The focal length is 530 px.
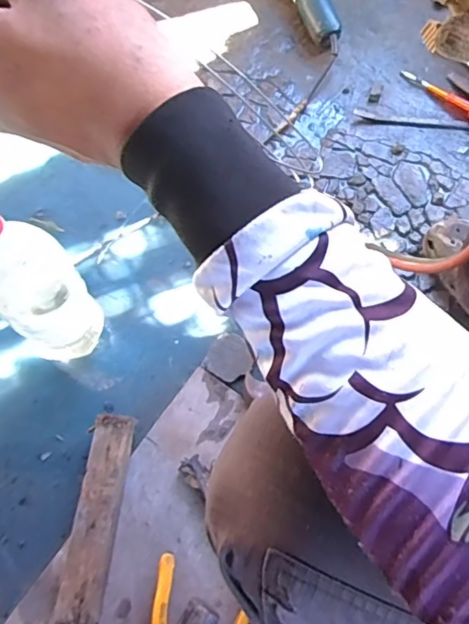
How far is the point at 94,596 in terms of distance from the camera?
0.622 m

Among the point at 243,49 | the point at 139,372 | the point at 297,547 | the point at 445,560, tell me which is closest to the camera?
the point at 445,560

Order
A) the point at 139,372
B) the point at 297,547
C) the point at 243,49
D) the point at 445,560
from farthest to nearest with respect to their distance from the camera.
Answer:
the point at 243,49
the point at 139,372
the point at 297,547
the point at 445,560

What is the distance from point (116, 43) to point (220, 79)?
0.785 metres

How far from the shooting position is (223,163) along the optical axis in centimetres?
19.1

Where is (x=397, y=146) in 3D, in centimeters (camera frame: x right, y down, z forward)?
(27.7, -28.2, 86.5)

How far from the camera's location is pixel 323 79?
36.24 inches

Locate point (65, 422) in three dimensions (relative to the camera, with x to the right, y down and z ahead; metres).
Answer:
(-0.219, 0.141, 0.738)

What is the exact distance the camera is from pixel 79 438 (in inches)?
28.77

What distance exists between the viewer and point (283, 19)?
3.221ft

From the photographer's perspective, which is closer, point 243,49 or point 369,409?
point 369,409

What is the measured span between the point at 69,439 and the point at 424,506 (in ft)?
2.062

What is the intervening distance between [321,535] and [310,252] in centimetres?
12.6

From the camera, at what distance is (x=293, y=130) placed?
87.7 centimetres

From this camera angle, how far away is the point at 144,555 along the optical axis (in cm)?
65.7

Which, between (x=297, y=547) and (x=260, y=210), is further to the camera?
(x=297, y=547)

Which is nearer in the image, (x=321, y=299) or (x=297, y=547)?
(x=321, y=299)

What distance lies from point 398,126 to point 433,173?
0.110 m

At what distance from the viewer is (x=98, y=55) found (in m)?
0.194

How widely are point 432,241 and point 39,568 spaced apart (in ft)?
2.151

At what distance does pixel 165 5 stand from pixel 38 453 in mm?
832

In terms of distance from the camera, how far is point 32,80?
0.203m

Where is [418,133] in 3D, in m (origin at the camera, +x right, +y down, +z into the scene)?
(0.318, -0.309, 0.874)
